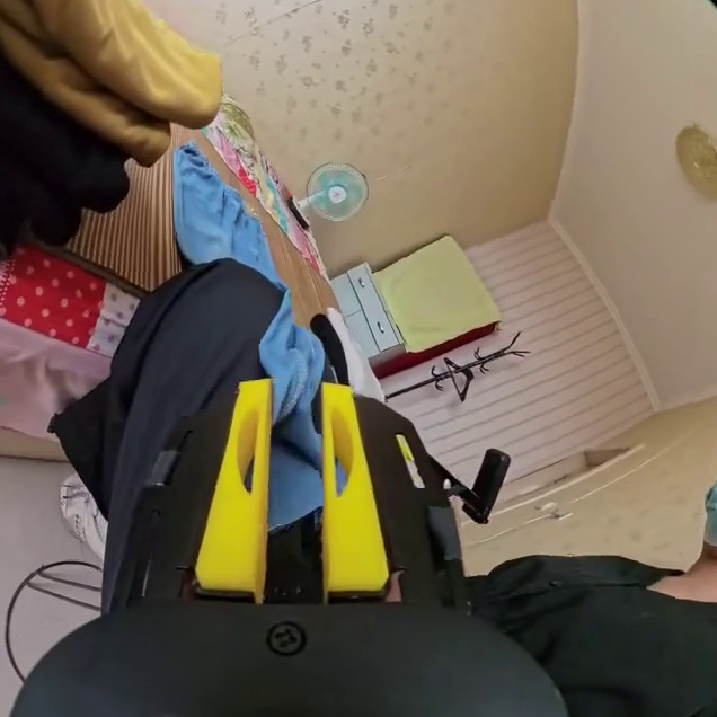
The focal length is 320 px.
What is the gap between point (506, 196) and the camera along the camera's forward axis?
357.9 cm

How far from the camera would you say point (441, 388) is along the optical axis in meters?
3.879

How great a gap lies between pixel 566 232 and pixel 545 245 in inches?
16.30

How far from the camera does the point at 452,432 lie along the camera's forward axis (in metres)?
3.760

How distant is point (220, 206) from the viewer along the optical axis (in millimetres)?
899

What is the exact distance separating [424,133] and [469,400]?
291.4cm

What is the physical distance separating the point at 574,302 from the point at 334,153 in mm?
3489

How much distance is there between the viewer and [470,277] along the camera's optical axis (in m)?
3.743

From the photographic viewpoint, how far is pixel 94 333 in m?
0.356

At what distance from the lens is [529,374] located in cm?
368.6

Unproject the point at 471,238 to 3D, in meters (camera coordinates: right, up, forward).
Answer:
(1.597, 1.661, 4.176)

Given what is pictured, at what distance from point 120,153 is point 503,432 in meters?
4.073

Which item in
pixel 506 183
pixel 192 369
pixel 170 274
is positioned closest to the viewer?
pixel 192 369

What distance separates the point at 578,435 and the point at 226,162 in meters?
4.316

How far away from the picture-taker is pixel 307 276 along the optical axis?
1.828 metres

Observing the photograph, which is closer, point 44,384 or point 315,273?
point 44,384

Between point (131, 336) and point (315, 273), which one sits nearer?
point (131, 336)

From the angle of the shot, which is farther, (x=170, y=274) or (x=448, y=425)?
(x=448, y=425)

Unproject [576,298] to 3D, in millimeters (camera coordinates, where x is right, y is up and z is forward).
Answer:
(2978, 862, 3801)

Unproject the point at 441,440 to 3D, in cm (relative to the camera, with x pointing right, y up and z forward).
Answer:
(103.8, -97.4, 377.9)

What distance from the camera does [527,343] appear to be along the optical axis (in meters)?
3.795

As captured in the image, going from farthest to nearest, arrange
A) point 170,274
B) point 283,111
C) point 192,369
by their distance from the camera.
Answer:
point 283,111
point 170,274
point 192,369

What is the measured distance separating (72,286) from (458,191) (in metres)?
3.807
